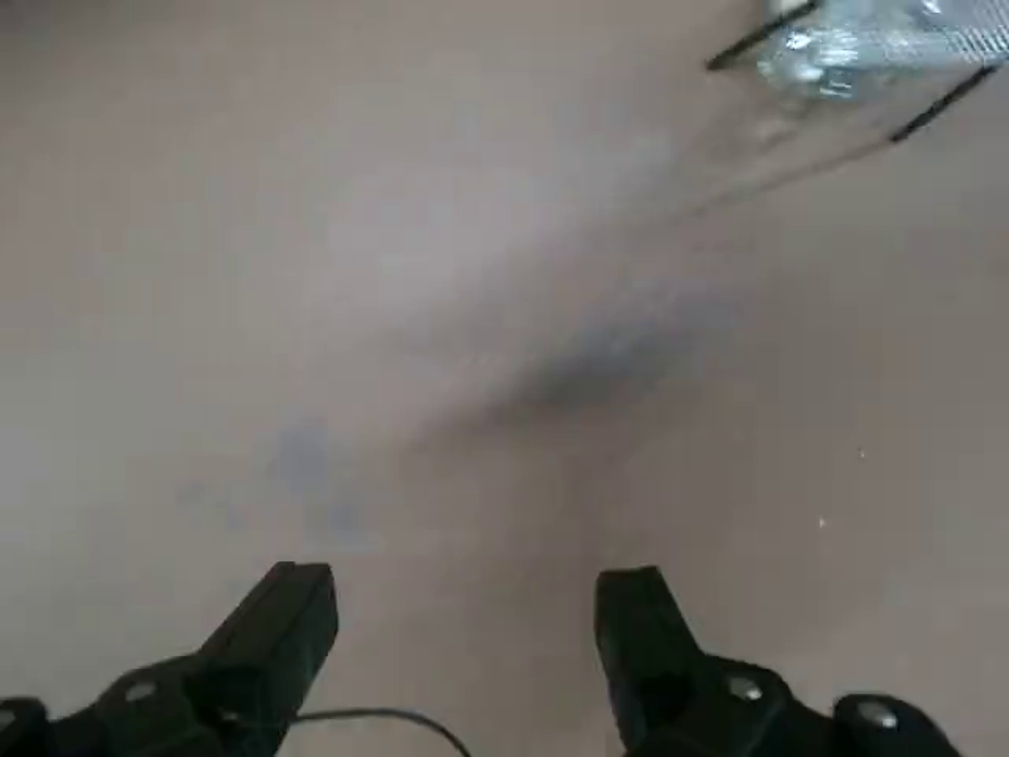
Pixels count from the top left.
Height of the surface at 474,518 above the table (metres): 0.00
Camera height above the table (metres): 0.36
